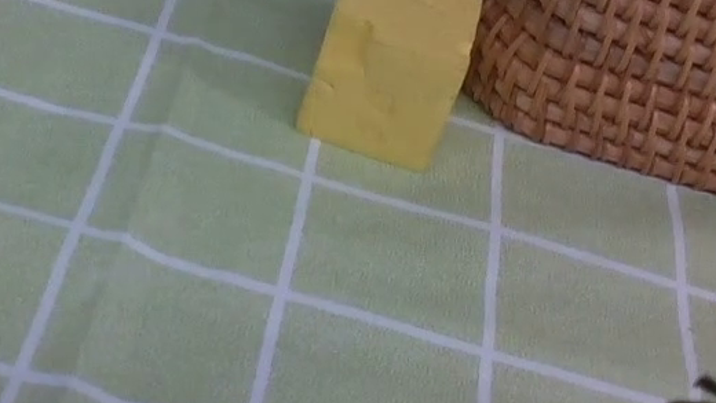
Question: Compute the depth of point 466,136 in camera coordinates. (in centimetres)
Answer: 32.9 cm

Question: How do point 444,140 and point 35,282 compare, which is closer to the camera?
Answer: Point 35,282

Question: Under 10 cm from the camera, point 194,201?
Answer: Nope

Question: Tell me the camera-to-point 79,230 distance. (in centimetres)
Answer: 26.9 cm

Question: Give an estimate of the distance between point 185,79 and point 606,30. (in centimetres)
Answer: 10.5 cm

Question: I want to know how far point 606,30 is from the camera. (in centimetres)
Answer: 30.7 cm

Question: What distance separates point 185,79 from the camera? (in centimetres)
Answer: 31.4 cm

